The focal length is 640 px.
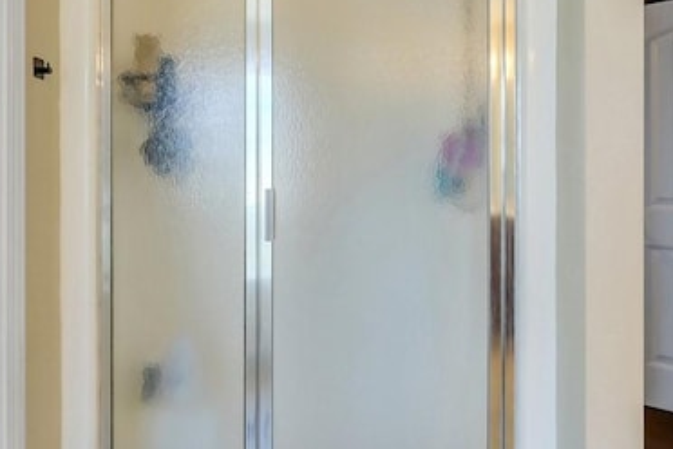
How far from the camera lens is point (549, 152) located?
5.10 ft

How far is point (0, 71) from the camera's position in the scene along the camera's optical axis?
121 cm

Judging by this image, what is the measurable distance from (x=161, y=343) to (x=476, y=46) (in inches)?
42.3

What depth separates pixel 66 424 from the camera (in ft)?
4.97

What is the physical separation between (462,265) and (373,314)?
0.25 m

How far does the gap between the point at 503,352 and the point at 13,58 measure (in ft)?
4.15

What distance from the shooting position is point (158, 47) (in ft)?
5.19

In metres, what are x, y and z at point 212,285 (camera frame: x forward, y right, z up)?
(1.58, -0.31, -0.15)

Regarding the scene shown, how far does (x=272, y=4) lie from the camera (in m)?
1.58

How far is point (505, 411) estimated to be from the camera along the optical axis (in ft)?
5.14

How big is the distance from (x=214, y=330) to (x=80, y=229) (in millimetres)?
409

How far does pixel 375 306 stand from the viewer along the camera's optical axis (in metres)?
1.60

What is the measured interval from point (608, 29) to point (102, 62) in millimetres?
1163

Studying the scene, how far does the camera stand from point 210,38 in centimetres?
159

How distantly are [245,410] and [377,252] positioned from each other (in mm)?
515

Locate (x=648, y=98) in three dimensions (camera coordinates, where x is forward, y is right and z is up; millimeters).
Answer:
(3106, 1486, 597)

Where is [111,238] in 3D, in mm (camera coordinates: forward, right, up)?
(1565, -560, -34)

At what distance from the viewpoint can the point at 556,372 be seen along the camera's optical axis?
1546 millimetres
